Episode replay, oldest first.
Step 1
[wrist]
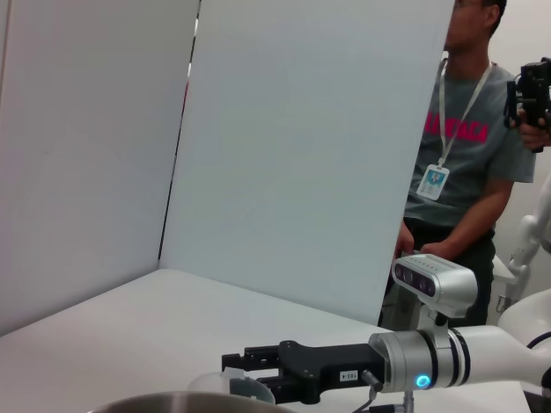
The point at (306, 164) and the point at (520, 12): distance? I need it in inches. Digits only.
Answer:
65.6
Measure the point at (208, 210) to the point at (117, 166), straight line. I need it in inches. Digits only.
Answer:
8.0
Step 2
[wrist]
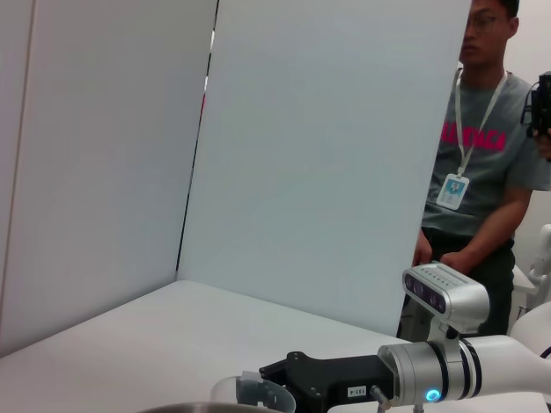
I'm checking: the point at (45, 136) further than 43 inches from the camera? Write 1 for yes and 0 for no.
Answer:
0
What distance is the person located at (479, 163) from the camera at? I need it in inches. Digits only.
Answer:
55.0
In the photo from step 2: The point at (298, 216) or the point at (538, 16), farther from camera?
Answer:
point at (538, 16)
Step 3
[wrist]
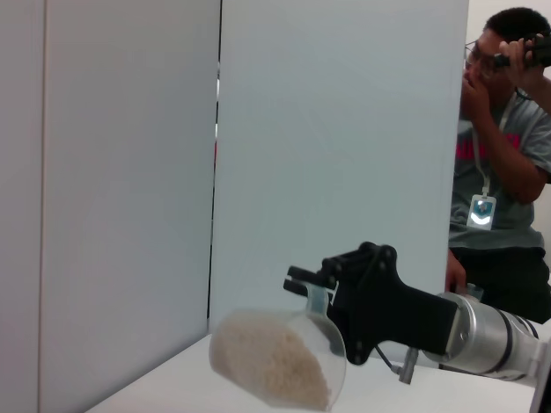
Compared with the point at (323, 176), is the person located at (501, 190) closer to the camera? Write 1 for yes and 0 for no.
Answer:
0
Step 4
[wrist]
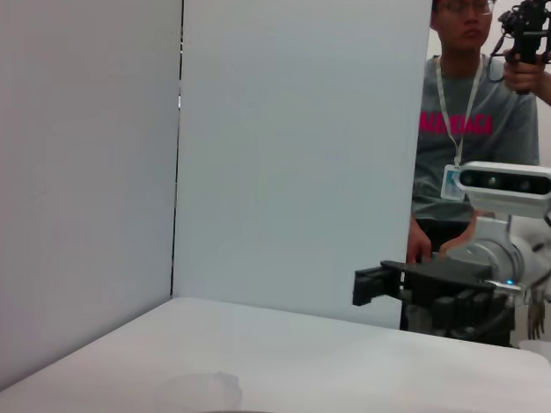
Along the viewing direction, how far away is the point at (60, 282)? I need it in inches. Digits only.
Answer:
25.7
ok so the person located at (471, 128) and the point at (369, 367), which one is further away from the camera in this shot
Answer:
person located at (471, 128)
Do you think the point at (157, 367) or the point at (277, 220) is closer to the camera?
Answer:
point at (157, 367)
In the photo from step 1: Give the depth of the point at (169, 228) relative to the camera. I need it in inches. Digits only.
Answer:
36.9
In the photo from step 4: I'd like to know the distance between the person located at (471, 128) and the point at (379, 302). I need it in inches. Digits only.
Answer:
27.3
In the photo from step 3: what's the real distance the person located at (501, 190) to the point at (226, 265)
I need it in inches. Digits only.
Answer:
31.9
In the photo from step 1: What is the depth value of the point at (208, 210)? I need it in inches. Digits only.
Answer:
36.0
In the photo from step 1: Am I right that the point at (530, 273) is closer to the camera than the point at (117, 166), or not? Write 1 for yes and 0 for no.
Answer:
0
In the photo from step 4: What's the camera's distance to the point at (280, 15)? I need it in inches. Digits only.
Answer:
33.2
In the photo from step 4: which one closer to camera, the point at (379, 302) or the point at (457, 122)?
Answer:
point at (379, 302)
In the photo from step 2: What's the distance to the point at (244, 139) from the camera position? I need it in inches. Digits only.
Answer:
35.4
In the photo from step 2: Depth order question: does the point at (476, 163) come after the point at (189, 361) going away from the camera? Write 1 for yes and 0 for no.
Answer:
1
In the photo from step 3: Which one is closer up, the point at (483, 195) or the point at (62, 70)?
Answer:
point at (62, 70)
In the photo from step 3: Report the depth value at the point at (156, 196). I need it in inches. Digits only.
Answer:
29.9
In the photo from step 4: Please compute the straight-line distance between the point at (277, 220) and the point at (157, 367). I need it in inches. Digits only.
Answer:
12.7
